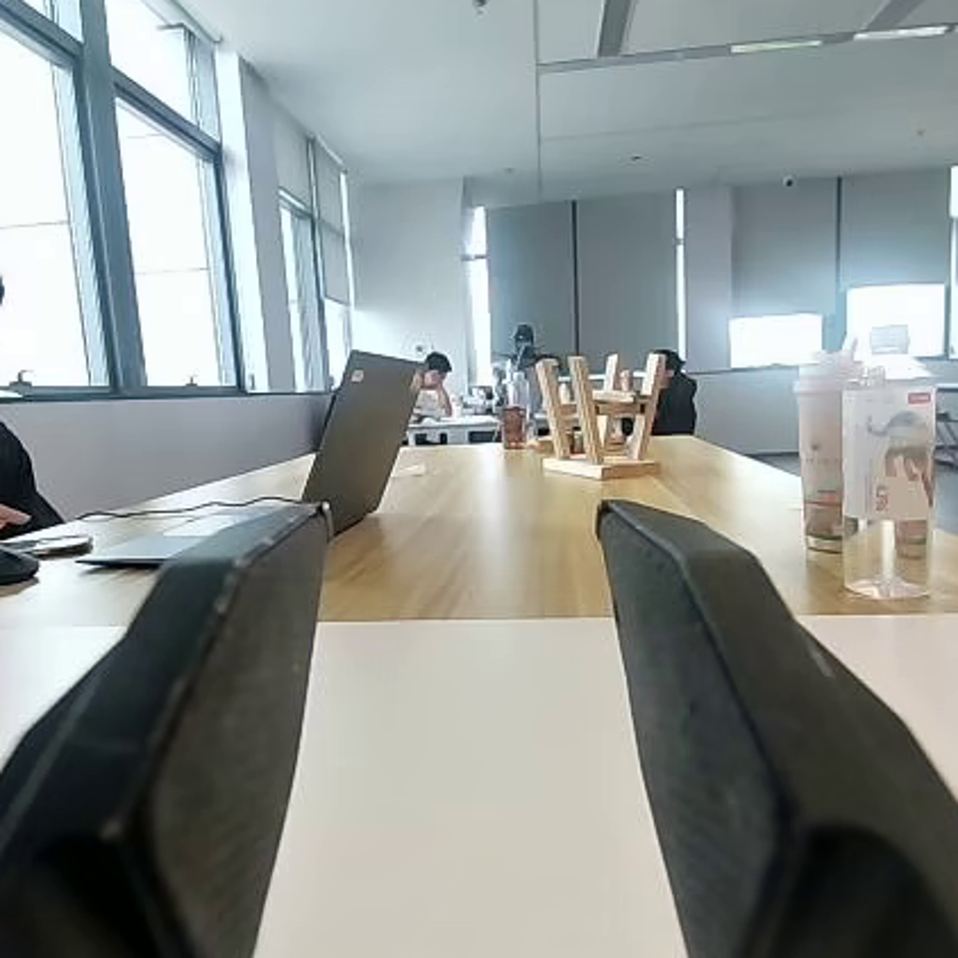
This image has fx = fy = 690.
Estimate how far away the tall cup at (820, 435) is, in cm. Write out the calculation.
True size ~ 17.9 cm
Edges: (810, 546), (829, 354)
Size in pixels = sqrt((829 - 810)**2 + (546 - 354)**2) = 193 px
Depth = focal length * true size / size in pixels = 690 * 17.9 / 193 = 64.0 cm
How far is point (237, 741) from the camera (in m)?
0.07
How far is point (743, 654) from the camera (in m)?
0.06
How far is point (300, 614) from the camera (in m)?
0.09
